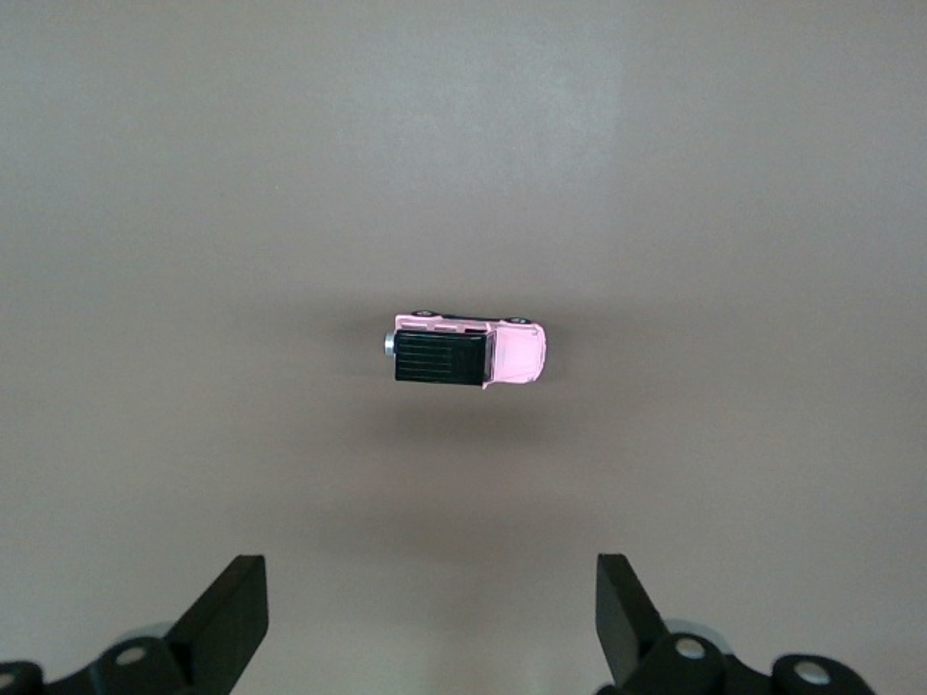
depth to the toy at <436, 348> (inches): 16.2
Vertical direction from the gripper's centerline to the toy at <436, 348> in wrist view: up
